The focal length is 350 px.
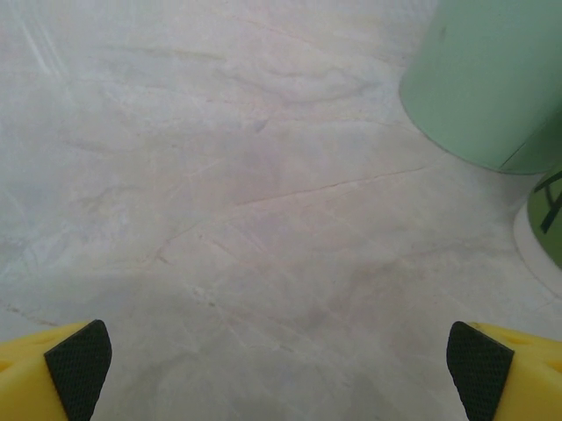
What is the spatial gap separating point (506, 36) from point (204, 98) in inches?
5.72

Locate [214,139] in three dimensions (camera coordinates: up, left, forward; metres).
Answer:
(0.037, 0.032, 0.178)

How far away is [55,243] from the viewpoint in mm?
140

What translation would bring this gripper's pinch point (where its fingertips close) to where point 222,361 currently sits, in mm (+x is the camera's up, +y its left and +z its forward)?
(-18, 20, 28)

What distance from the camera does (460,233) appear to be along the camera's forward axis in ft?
0.520

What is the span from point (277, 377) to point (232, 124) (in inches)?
4.93

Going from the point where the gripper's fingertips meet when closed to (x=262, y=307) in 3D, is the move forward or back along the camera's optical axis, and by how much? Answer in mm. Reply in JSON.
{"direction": "forward", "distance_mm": 40}

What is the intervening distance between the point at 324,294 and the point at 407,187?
7.3 centimetres

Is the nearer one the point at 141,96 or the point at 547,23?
the point at 547,23

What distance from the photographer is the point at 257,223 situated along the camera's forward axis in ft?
0.501

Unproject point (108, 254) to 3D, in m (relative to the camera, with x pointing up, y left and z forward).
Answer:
(-0.018, 0.068, 0.139)

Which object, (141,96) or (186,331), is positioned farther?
(141,96)

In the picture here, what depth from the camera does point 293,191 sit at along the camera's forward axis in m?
0.164

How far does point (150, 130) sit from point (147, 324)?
10.0cm

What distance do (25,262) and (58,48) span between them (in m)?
0.145

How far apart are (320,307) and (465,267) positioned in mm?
68

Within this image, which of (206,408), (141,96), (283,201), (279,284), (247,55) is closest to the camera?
(206,408)

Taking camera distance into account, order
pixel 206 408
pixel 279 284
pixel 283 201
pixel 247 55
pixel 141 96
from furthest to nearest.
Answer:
pixel 247 55, pixel 141 96, pixel 283 201, pixel 279 284, pixel 206 408

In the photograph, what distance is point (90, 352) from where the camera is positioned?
0.086 metres

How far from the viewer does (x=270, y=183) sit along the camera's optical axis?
0.542ft

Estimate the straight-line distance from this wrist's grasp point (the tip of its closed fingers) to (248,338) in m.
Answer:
0.037

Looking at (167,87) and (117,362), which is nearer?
(117,362)

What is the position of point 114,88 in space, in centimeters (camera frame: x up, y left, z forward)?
(7.0, 9.1, 19.3)

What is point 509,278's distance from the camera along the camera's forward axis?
0.485 ft

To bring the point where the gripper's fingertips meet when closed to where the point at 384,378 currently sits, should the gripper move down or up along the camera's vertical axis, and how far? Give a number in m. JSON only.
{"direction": "down", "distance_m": 0.024}

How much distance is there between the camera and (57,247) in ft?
0.456

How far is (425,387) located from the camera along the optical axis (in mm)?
121
